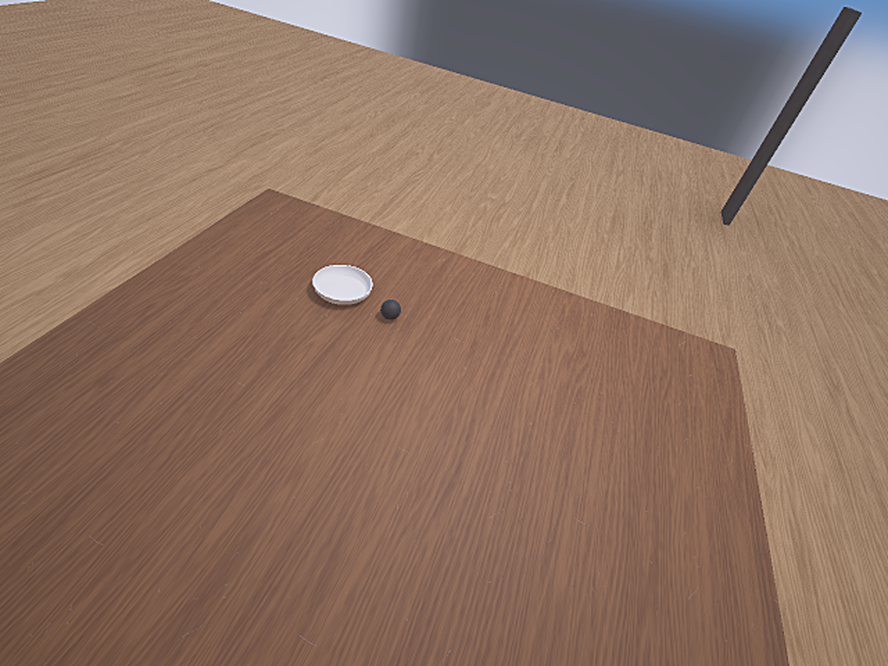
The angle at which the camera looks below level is 41 degrees.
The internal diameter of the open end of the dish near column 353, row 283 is 11.3 centimeters.
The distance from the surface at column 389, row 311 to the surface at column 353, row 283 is 13.0 centimeters.
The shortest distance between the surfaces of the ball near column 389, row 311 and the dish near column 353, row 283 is 3.9 centimeters.
